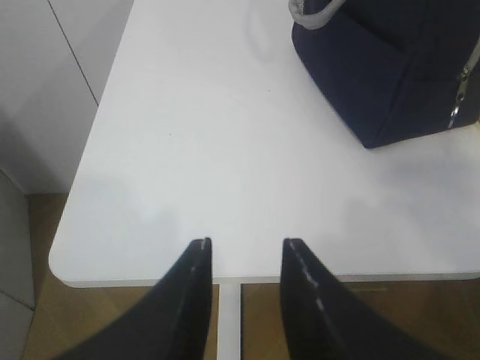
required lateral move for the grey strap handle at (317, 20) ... right
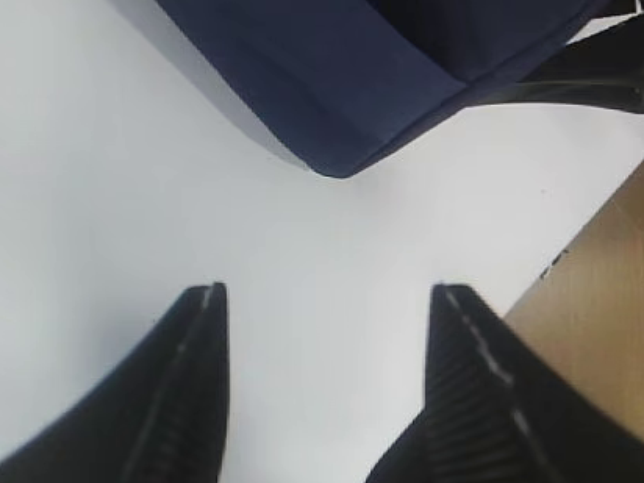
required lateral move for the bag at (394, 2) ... right
